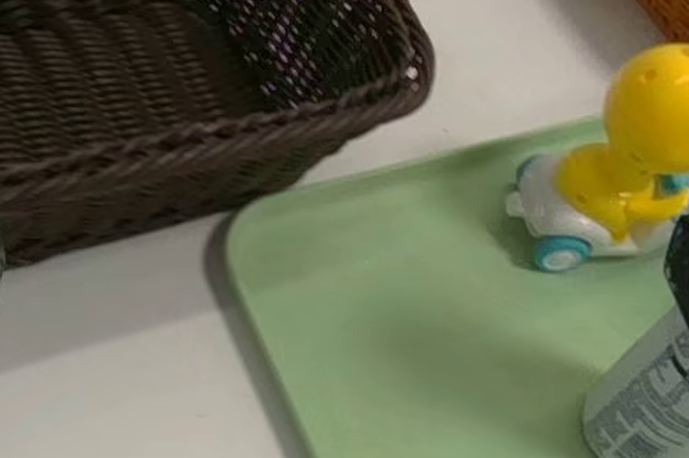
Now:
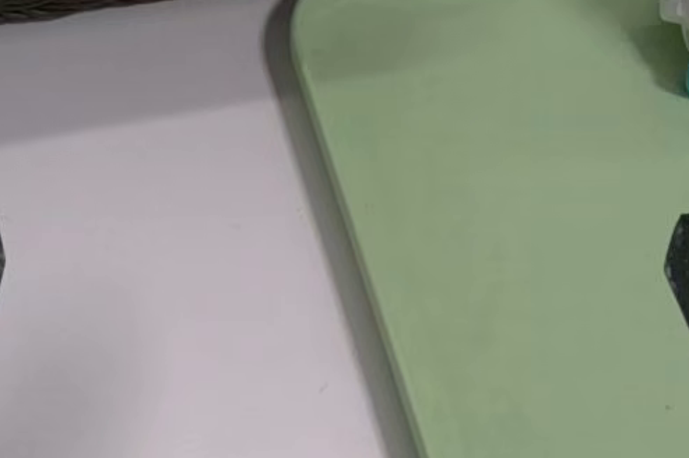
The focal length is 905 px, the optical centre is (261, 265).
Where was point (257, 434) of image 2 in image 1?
out of view
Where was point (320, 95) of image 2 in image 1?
[254, 303]
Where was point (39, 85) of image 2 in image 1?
[31, 320]
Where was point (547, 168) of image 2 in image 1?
[439, 339]
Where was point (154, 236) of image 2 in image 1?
[138, 432]
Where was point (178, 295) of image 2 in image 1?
out of view
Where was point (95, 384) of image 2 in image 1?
out of view
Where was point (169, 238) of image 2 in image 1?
[150, 432]
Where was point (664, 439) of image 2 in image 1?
out of view
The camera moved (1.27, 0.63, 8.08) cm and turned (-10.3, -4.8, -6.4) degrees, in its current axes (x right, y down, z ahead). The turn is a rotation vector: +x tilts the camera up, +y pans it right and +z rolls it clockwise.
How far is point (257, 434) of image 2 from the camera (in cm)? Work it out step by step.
In image 1: out of view, so can't triangulate
Depth ≈ 27.7 cm
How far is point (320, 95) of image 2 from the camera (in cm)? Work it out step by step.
In image 1: (254, 303)
Lens distortion: small
With the camera's turn undone = (254, 303) rotated by (10.3, 4.8, 6.4) degrees = (335, 143)
Shift in y = 143 - 95 = 48 px
Pixels from centre = 143 - 265 = -122 px
Depth = (focal length · move down - pixels from centre · move ahead) / shift = (905 · 0.63 - (-122) · 8.08) / 48 = (570.15 - (-985.76)) / 48 = 1555.91 / 48 = 32.4 cm
